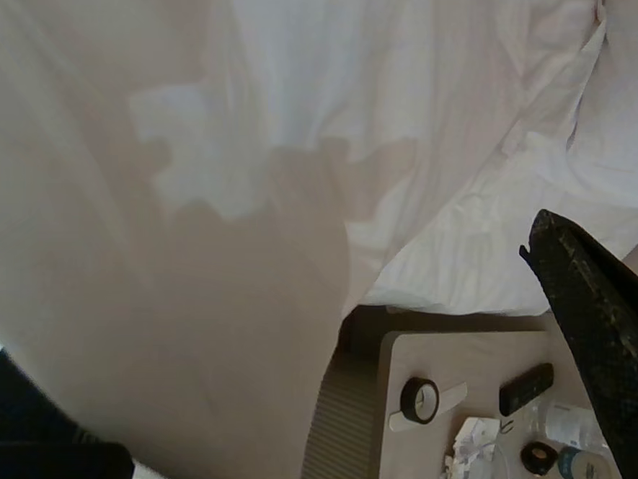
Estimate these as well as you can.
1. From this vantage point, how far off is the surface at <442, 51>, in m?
The surface at <442, 51> sits about 0.371 m away.
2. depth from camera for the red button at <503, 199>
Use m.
The camera can't see the red button from here.
